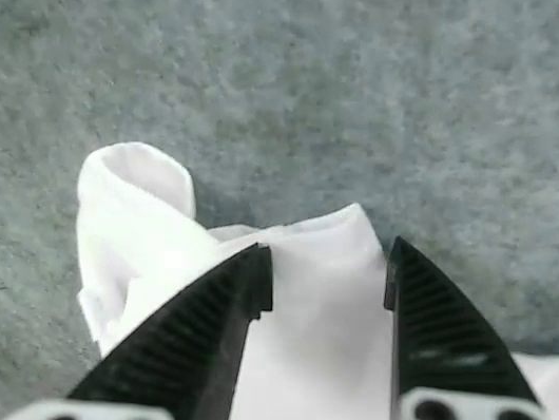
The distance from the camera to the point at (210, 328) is 10 centimetres.
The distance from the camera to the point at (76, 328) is 20 centimetres.
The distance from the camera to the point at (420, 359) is 9 centimetres.
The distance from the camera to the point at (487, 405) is 8 centimetres.
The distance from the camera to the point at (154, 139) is 14 centimetres.
